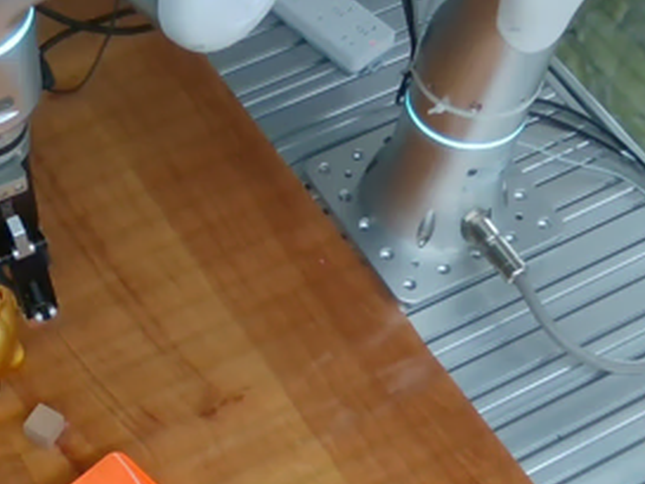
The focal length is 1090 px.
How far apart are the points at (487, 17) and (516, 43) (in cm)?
3.6
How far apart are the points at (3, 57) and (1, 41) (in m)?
0.016
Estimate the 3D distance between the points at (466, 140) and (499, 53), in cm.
11.4
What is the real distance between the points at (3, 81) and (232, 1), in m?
0.166
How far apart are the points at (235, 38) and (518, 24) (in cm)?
37.9
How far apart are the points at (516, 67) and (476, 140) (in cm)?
9.7
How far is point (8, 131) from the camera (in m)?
0.752
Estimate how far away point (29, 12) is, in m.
0.703
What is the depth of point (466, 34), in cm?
97.8
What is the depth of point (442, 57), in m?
1.015
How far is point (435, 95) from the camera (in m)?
1.050
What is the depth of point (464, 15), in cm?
97.0
